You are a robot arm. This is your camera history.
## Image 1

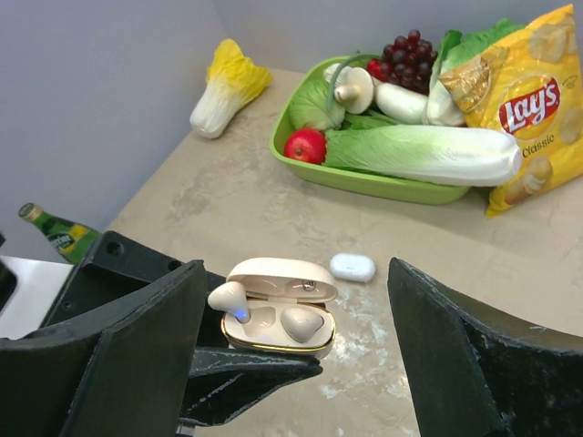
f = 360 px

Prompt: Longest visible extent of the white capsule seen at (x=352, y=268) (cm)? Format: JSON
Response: {"estimate_cm": 6.7}

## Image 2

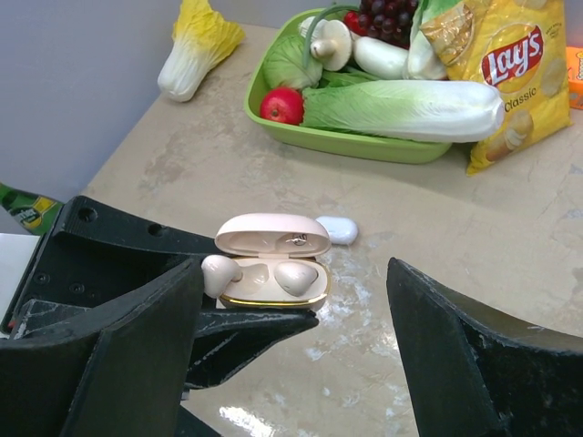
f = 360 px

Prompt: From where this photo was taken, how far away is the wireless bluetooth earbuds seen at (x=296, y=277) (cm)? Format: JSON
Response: {"estimate_cm": 15.7}

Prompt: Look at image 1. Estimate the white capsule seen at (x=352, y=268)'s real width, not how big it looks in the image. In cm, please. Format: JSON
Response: {"estimate_cm": 3.7}

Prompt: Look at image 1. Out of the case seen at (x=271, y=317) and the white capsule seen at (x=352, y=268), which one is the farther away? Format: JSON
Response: {"estimate": "white capsule"}

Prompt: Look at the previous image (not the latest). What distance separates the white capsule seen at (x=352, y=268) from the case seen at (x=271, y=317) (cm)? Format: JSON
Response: {"estimate_cm": 35.8}

